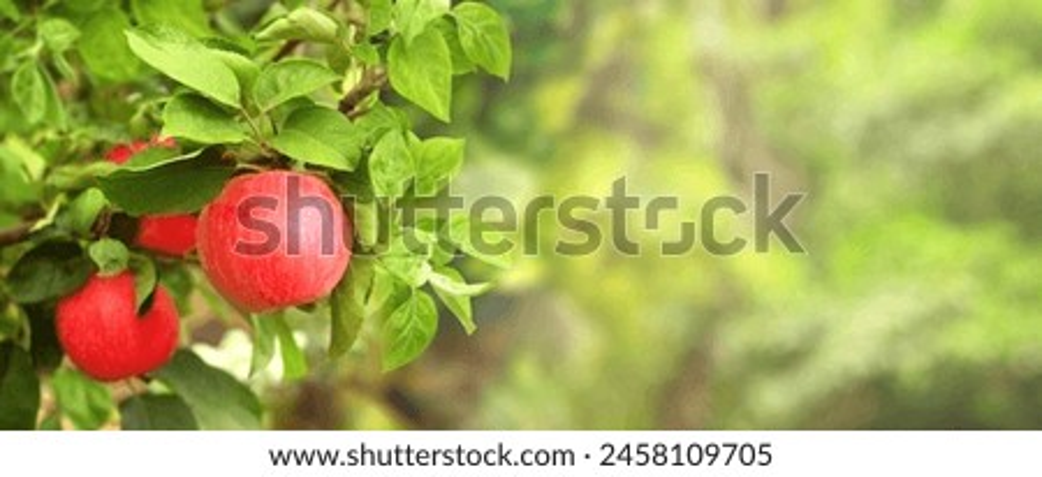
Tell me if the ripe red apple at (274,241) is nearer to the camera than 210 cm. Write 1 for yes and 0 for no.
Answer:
1
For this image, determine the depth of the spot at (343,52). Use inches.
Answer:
62
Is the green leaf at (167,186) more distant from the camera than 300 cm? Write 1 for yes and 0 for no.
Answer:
0
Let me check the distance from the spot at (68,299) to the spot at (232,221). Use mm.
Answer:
215
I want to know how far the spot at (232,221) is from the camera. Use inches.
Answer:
60
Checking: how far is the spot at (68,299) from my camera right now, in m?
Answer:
1.70
